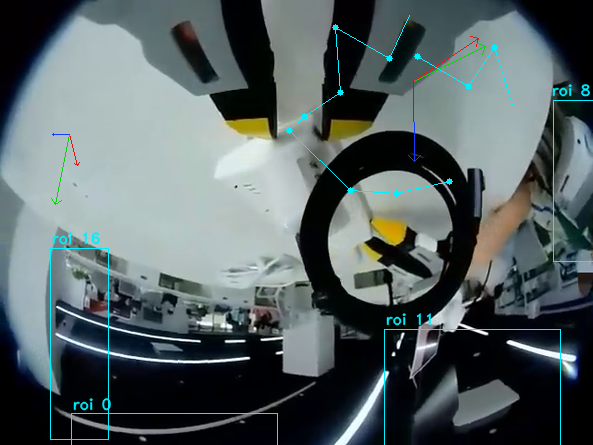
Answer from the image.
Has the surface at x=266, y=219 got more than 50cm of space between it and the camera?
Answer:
no
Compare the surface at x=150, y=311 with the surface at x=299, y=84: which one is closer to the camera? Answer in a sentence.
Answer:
The surface at x=299, y=84 sits closer.
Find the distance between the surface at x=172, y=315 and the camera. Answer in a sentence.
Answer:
It's 409cm away.
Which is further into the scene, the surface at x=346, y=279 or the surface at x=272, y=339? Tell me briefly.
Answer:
the surface at x=272, y=339
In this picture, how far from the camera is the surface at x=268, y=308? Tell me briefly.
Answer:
Looks like 317cm.
